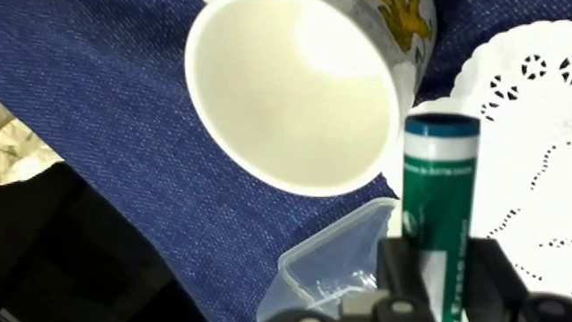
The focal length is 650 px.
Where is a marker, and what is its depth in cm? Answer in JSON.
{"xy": [442, 134], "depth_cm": 14.8}
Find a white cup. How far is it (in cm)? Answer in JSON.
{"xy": [312, 37], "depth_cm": 31.2}
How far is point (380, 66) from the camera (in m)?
0.232
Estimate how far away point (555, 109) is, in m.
0.305
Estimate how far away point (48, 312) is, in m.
2.346
